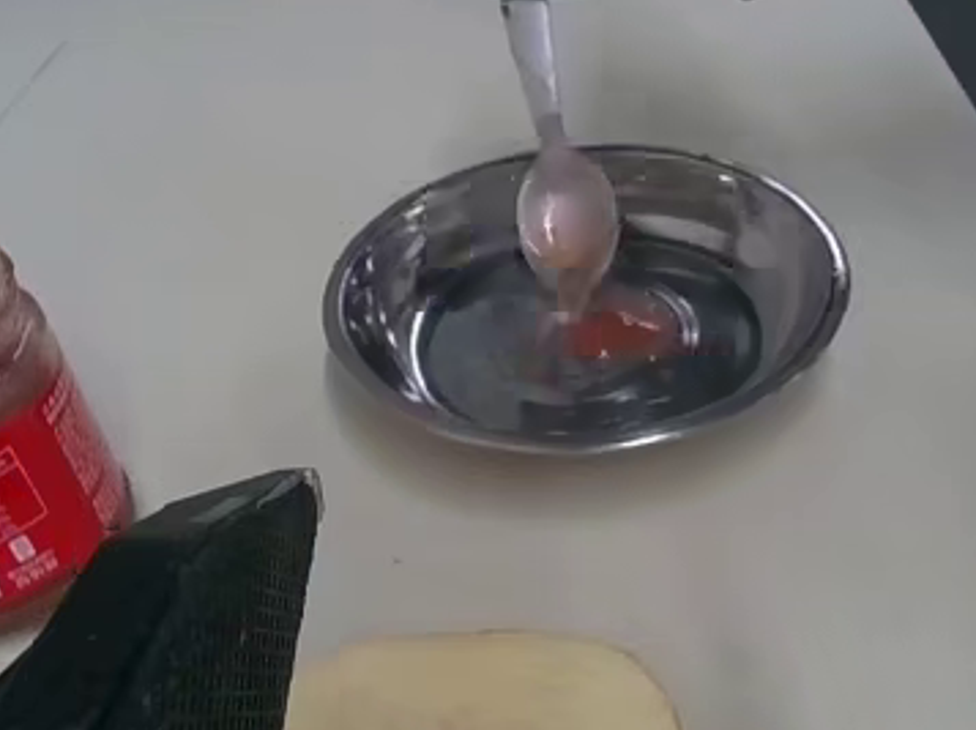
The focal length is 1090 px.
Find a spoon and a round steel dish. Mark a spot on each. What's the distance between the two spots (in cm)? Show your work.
Spoon: pixel (567, 214), depth ≈ 29.1 cm
Round steel dish: pixel (433, 310), depth ≈ 30.6 cm
Difference in the image plane ≈ 4.5 cm
Depth difference = 30.6 − 29.1 = 1.5 cm
Total distance = √(difference in the image plane² + depth difference²) = √(4.5² + 1.5²) = 4.7 cm
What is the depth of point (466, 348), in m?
0.30
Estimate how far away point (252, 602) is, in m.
0.08
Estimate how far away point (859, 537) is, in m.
0.24
